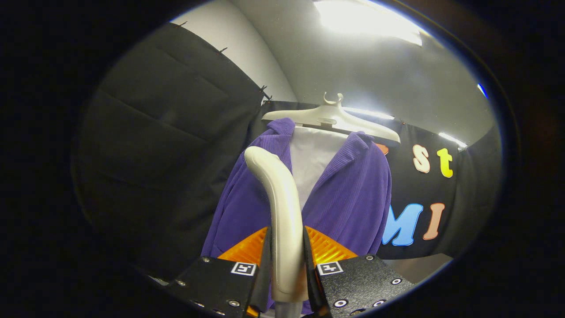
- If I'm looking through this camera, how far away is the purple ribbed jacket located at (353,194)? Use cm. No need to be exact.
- 23 centimeters or so.
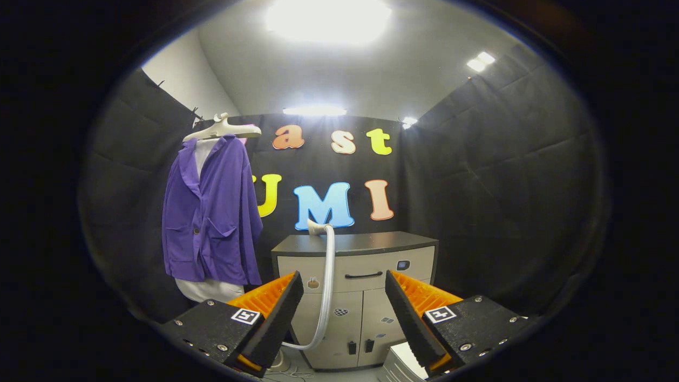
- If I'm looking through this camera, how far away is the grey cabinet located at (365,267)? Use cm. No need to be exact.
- 47 centimeters or so.
